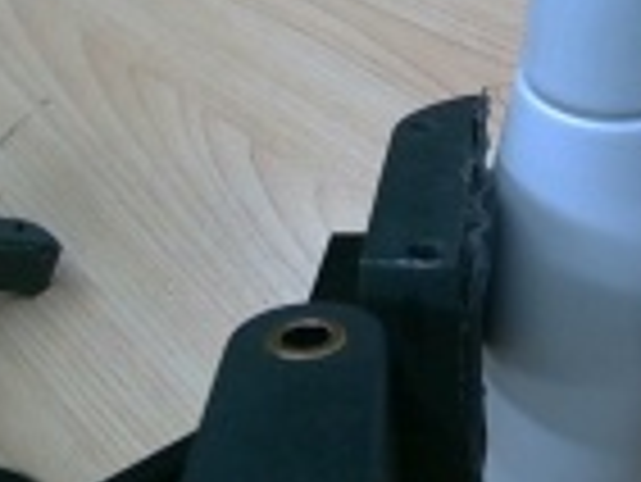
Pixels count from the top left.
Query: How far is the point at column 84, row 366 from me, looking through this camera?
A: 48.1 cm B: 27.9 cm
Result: B
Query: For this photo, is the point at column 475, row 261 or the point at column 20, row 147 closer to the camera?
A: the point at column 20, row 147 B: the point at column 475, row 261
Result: B
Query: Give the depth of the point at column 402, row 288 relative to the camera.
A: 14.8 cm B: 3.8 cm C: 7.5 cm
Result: C
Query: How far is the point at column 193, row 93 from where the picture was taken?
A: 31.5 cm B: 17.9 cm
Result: A
